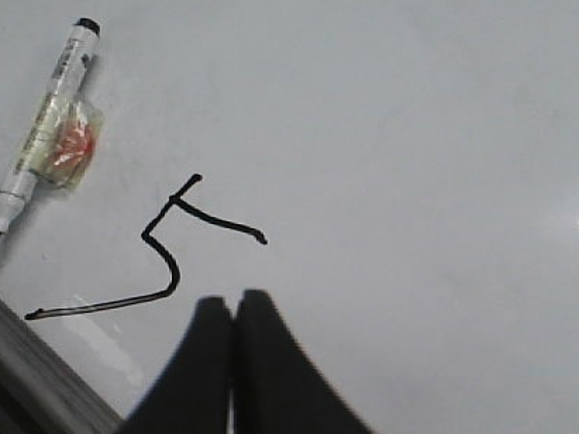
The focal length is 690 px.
<question>For this image, determine the depth of the spot at [6, 221].
[a] 7.1 cm
[b] 74.3 cm
[c] 33.9 cm
[d] 15.5 cm</question>
<answer>c</answer>
<question>For this image, determine the depth of the spot at [200, 185].
[a] 4.7 cm
[b] 17.3 cm
[c] 9.0 cm
[d] 33.2 cm</question>
<answer>d</answer>
<question>For this image, determine the depth of the spot at [465, 95].
[a] 99.4 cm
[b] 67.8 cm
[c] 31.6 cm
[d] 46.3 cm</question>
<answer>c</answer>
